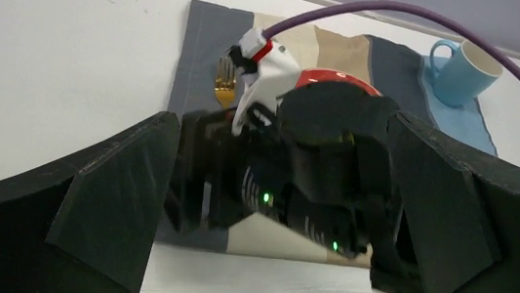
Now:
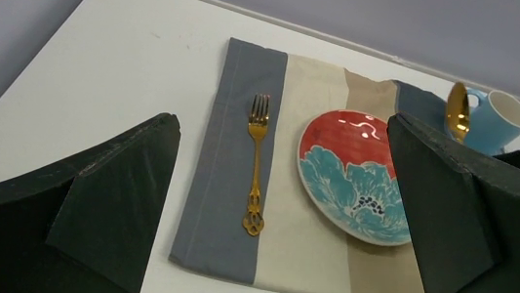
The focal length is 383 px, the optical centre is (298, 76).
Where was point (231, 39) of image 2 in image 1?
[193, 1]
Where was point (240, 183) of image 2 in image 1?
hidden
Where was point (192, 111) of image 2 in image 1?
[154, 80]
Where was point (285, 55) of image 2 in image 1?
[251, 14]
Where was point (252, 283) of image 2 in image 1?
[225, 250]
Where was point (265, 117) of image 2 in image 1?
[233, 81]
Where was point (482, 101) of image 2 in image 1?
[455, 51]
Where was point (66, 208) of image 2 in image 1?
on the gripper
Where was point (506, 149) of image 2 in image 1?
[480, 99]
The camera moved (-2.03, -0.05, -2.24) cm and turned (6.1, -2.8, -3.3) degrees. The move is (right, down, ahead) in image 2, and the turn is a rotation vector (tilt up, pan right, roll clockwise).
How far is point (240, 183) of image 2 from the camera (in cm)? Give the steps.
Match in image 1: hidden, so can't triangulate
Depth ≈ 48.3 cm
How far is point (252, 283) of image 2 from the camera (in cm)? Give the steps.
Match in image 1: (225, 250)
Lens distortion: small
Without the rotation = (225, 250) rotated by (-6.1, 2.8, 3.3) degrees = (229, 296)
Shift in x = 229 - 252 = -23 px
Pixels from centre = 229 - 298 = -69 px
Depth = (focal length × move right - pixels from centre × move ahead) / shift = (383 × (-2.03) - (-69) × (-2.24)) / (-23) = (-777.49 - 154.56) / (-23) = -932.05 / (-23) = 40.5 cm
